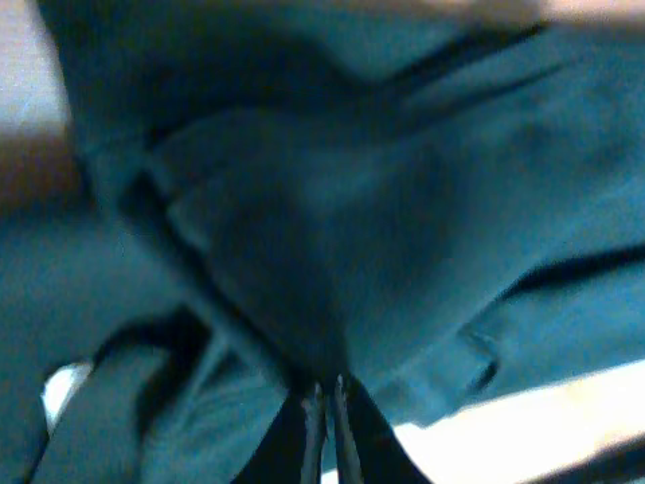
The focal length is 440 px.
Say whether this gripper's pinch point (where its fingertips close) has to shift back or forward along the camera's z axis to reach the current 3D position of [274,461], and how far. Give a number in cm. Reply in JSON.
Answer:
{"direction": "back", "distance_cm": 3.6}

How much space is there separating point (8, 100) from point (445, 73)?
0.153m

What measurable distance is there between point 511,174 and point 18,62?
0.195 metres

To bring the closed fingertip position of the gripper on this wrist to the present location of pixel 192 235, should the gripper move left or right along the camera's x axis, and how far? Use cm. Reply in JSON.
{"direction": "left", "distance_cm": 4.5}

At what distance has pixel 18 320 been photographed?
162mm

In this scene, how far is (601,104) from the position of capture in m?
0.211

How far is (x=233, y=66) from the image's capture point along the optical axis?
151 mm

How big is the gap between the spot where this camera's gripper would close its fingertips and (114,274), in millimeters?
106

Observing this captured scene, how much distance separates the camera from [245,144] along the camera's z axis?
0.156m

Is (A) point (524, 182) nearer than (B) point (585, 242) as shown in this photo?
Yes

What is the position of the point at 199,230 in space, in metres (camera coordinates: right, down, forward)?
(-0.043, -0.004, 0.153)

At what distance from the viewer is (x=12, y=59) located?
128 mm

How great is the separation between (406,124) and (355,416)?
5.24 inches

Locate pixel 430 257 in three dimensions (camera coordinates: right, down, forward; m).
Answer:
(0.048, 0.007, 0.194)

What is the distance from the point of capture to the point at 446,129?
0.184 m

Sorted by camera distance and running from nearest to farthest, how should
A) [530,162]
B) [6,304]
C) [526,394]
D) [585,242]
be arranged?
[6,304], [530,162], [585,242], [526,394]

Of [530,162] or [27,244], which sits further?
[530,162]

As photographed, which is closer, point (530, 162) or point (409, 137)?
point (409, 137)

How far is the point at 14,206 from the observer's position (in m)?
0.147

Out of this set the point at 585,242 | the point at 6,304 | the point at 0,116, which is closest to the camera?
the point at 0,116

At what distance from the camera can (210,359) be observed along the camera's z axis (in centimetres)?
18.0

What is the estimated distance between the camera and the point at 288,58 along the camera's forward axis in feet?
0.509

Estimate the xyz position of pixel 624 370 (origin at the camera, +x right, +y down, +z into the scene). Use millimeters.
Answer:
(240, 102, 341)

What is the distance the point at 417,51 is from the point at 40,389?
20.5 centimetres

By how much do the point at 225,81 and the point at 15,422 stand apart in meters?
0.165

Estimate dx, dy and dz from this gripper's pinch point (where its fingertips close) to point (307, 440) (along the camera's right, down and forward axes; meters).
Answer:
(-0.003, -0.004, -0.029)

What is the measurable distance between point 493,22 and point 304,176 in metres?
0.100
